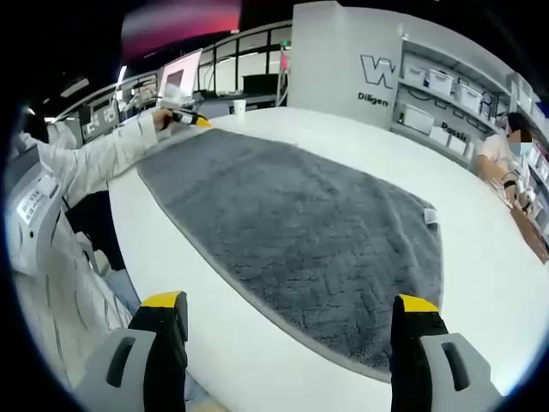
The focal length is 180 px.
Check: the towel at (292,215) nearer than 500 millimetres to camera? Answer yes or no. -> yes
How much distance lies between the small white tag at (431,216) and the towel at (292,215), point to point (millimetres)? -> ~238 millimetres
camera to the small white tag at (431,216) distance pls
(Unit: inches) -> ~9 inches
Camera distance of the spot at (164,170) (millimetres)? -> ~340 millimetres
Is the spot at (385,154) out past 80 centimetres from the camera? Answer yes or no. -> no
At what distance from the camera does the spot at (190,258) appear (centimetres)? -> ~18 centimetres
